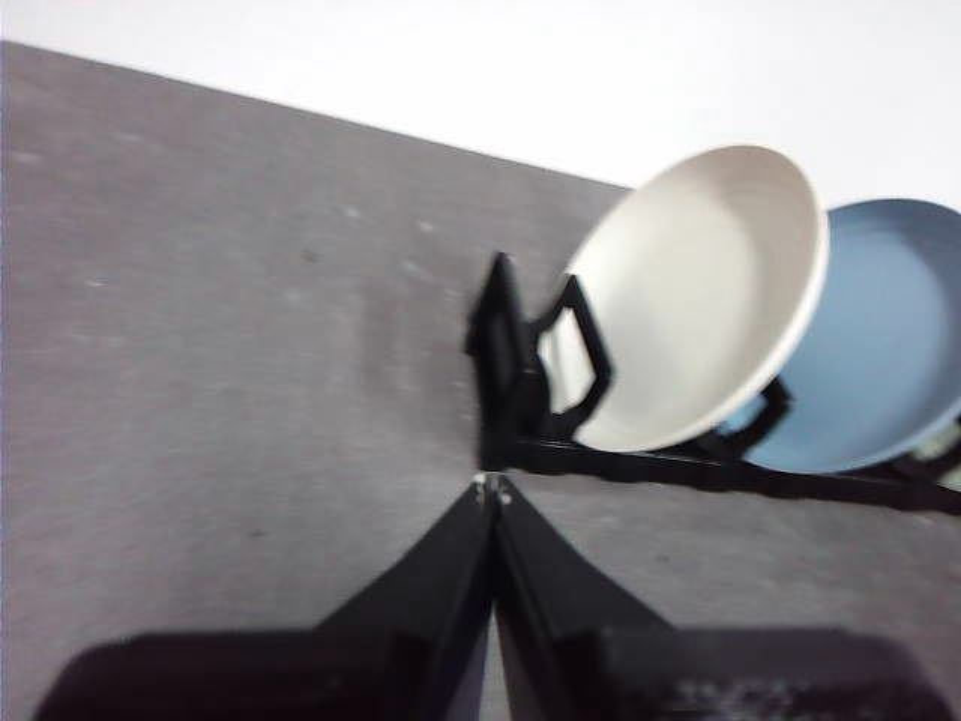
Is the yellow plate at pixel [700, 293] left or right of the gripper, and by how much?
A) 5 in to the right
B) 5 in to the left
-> A)
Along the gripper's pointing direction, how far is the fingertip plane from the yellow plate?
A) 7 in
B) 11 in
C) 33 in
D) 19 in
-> B)
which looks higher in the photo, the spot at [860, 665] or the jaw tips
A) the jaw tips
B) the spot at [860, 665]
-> A)
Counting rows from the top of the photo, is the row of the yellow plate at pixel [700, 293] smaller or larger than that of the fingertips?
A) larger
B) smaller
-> B)
